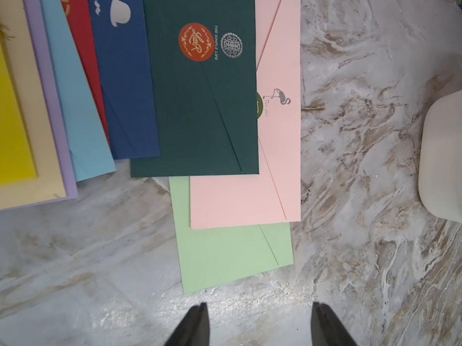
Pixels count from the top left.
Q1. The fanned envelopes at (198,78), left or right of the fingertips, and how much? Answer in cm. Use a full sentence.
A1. Centering the tool tip on the fanned envelopes at (198,78) calls for a sideways translation of 5.6 centimetres left.

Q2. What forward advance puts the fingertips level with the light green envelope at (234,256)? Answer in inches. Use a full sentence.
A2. Counting only the direction the gripper points, the light green envelope at (234,256) is ahead of the jaw tips by 4.6 inches.

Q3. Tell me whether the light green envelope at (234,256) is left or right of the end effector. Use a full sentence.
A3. To center on the light green envelope at (234,256), the arm must translate left.

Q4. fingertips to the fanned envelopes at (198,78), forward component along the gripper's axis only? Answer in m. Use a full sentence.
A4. The along-axis distance from the fingertips to the fanned envelopes at (198,78) works out to 0.172 metres.

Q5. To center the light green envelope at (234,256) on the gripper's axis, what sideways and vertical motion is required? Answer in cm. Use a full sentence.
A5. In the tool frame, pointing the fingers straight at the light green envelope at (234,256) calls for a shift of 2.6 centimetres left and 8.5 centimetres down.

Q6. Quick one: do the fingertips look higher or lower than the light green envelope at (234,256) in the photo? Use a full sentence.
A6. The fingertips are lower in the photo.

